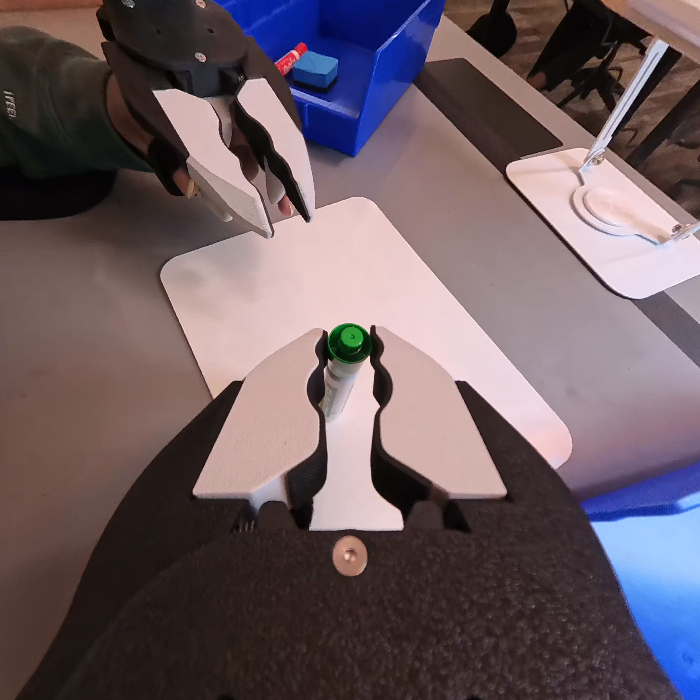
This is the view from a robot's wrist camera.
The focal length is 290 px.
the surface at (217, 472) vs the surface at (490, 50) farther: The surface at (490, 50).
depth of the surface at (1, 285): 9.6 in.
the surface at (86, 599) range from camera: 1.9 in.
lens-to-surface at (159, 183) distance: 12.2 in.
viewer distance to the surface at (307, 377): 3.8 in.
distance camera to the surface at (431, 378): 3.8 in.
